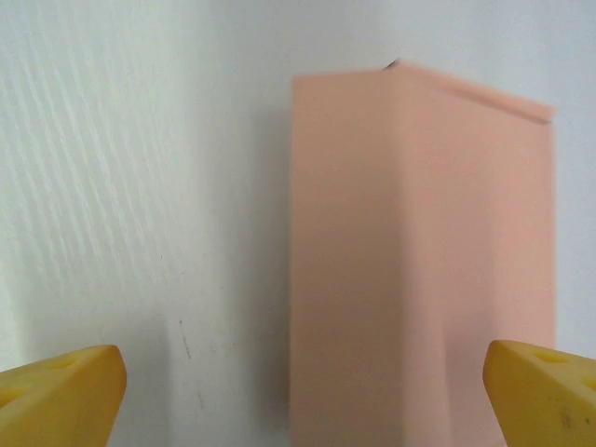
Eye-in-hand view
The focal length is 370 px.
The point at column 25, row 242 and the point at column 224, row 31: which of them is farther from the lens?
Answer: Between the point at column 25, row 242 and the point at column 224, row 31, the one lying at greater depth is the point at column 224, row 31.
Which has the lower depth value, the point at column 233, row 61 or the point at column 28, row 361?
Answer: For the point at column 233, row 61 versus the point at column 28, row 361, closer to the camera is the point at column 28, row 361.
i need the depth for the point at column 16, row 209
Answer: The range from the camera to the point at column 16, row 209 is 0.105 m.
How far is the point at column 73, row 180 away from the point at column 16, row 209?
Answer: The straight-line distance between the point at column 73, row 180 and the point at column 16, row 209 is 0.017 m.
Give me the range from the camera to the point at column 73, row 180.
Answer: Along the camera's viewing axis, the point at column 73, row 180 is 0.112 m out.
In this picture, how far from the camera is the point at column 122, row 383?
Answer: Looking through the camera, the point at column 122, row 383 is about 0.094 m away.
